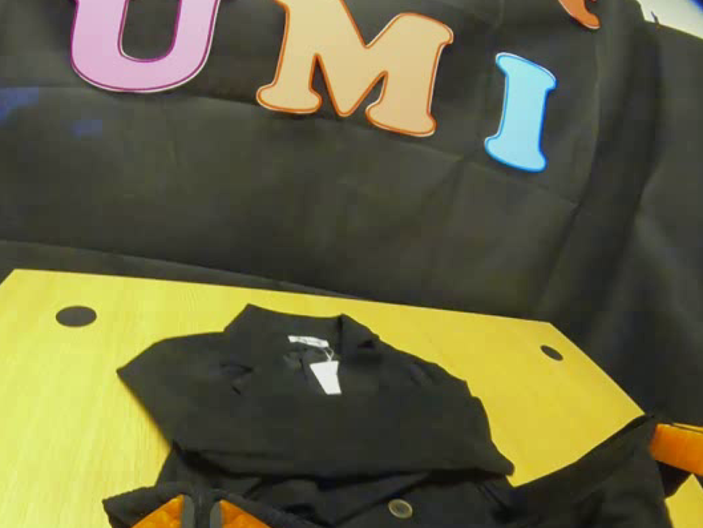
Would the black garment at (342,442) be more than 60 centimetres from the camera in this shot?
No
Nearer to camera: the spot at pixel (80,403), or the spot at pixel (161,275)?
The spot at pixel (80,403)
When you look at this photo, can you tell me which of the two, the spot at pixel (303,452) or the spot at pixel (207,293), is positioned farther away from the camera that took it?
The spot at pixel (207,293)
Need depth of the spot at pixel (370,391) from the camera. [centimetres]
44.0 centimetres
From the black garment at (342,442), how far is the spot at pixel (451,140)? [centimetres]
67.0 centimetres
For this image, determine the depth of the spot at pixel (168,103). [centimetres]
62.4 centimetres
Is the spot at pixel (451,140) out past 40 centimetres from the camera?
Yes
